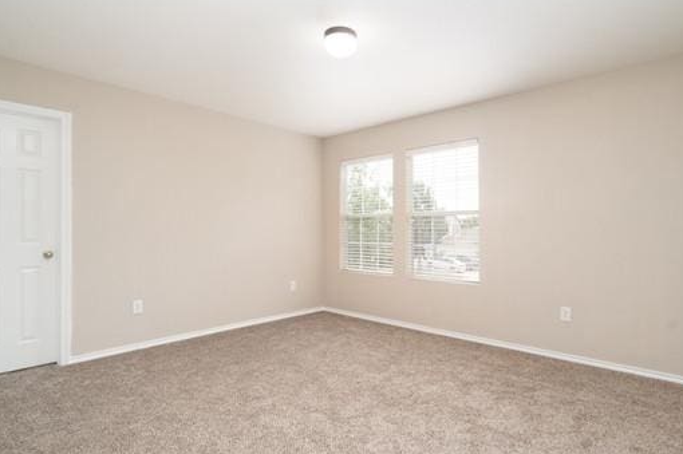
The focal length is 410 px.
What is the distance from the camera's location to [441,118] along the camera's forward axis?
4.42 metres

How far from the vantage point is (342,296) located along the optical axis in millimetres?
5511

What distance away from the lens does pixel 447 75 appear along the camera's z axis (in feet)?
11.3

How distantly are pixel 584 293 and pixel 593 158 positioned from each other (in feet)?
3.76

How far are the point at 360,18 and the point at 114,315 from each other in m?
3.29

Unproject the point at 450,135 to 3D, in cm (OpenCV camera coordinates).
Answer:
(118, -98, 433)

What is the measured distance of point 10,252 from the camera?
3333 mm

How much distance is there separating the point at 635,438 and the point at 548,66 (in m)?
2.65

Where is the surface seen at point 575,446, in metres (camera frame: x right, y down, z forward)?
(1.22, 1.15, 2.08)

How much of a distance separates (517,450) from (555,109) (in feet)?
9.36

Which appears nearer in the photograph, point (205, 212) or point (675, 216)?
point (675, 216)

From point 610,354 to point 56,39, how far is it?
4793 millimetres

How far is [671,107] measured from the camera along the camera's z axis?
9.67 feet

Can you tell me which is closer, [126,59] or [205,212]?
[126,59]

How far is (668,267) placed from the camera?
2964mm

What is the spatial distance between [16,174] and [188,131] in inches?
59.1

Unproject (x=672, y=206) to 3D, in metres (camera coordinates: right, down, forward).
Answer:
(2.47, -0.15, 2.94)

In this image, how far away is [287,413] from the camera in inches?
101

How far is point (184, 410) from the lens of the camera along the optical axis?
262 centimetres

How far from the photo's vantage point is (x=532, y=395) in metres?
2.73

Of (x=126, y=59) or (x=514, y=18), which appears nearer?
(x=514, y=18)

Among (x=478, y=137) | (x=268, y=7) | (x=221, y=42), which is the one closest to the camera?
(x=268, y=7)

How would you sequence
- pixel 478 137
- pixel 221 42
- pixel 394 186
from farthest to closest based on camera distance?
1. pixel 394 186
2. pixel 478 137
3. pixel 221 42
